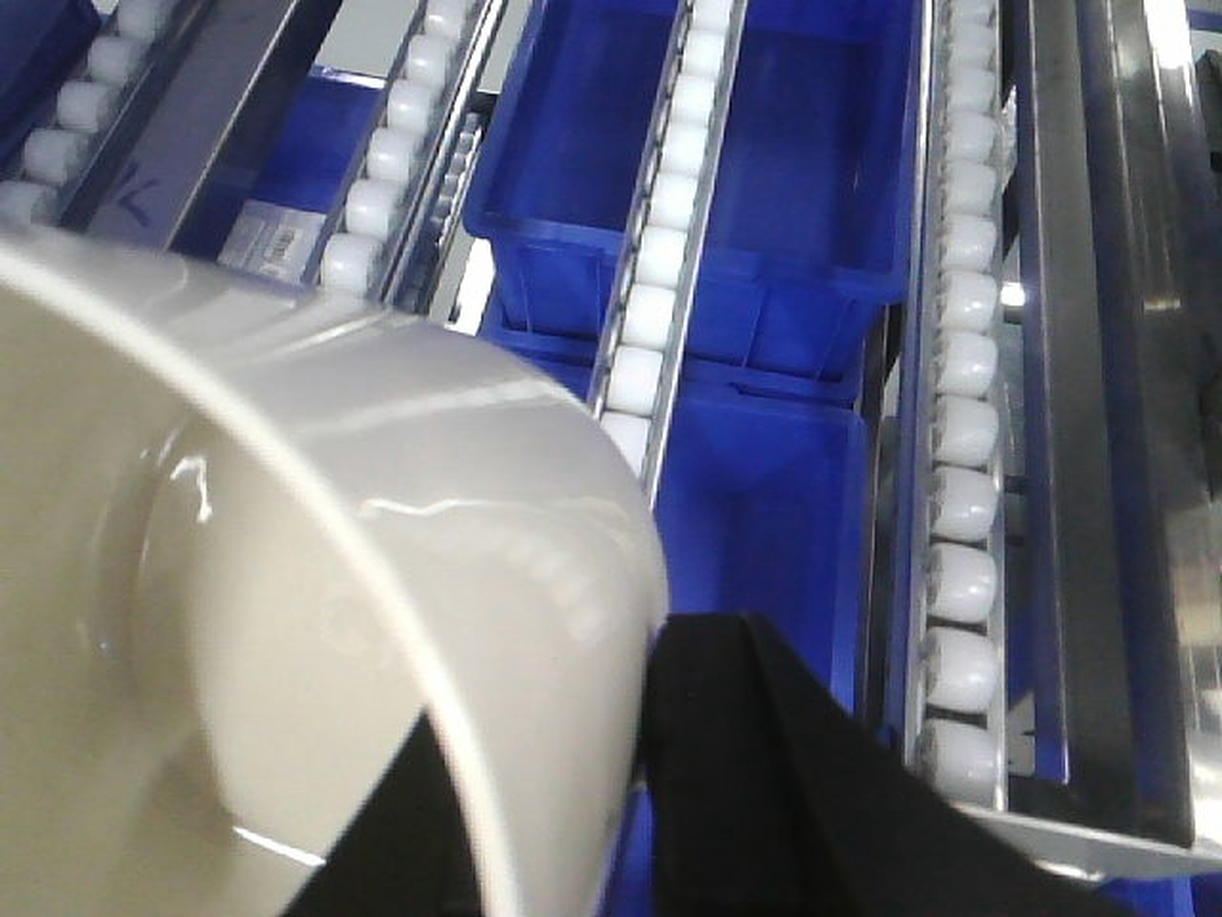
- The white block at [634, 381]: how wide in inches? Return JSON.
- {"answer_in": 0.9}
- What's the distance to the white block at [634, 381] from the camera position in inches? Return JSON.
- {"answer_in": 16.7}
